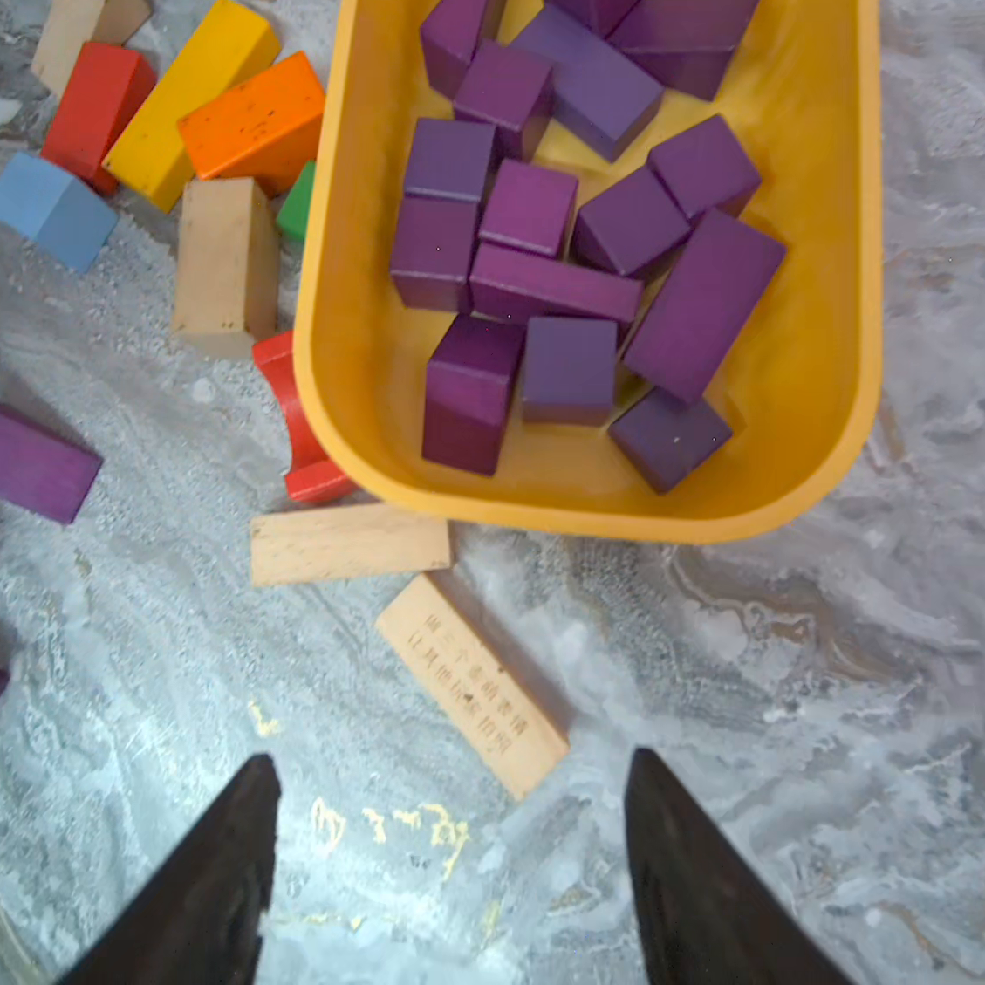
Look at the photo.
lateral correction for the storage bin near 602,518: right
the storage bin near 602,518 distance from viewpoint (m): 0.158
